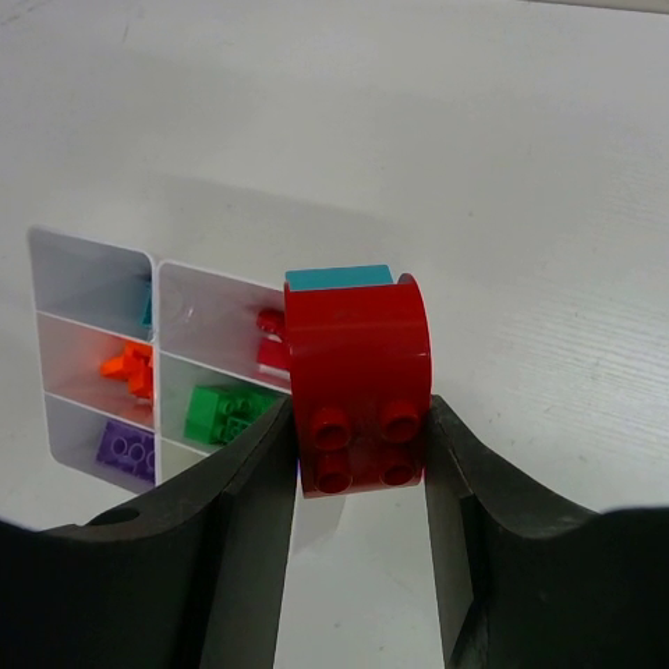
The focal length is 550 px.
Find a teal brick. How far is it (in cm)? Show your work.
Pixel: (339, 276)
Endpoints: (286, 281), (390, 274)
Span in pixels = sqrt((390 - 286)^2 + (281 - 274)^2) = 104 px
Real span ≈ 2.7 cm
Distance = focal length * real span / span in pixels = 550 * 2.7 / 104 = 14.3 cm
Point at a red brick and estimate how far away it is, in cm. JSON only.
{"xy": [358, 378], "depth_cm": 12.8}
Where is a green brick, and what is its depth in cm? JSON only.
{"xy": [219, 410], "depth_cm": 33.6}
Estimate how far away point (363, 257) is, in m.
0.398
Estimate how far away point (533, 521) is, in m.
0.069
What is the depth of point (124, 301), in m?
0.396
